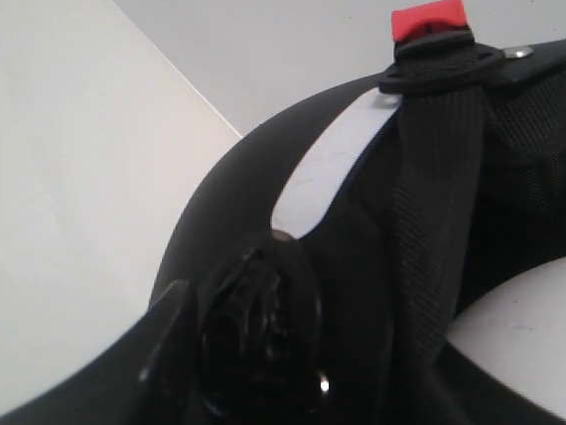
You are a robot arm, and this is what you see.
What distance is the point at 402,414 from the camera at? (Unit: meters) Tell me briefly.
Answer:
The point at 402,414 appears at a camera distance of 0.068 m.
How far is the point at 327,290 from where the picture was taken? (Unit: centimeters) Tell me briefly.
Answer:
From the viewpoint of this photo, the point at 327,290 is 9.0 cm away.
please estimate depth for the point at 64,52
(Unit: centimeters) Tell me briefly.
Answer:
The camera is separated from the point at 64,52 by 67.5 cm.
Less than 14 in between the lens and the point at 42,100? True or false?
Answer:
false
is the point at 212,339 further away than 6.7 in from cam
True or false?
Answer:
false
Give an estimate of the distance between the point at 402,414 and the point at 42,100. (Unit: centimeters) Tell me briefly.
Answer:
Between the point at 402,414 and the point at 42,100, the distance is 69.3 cm.
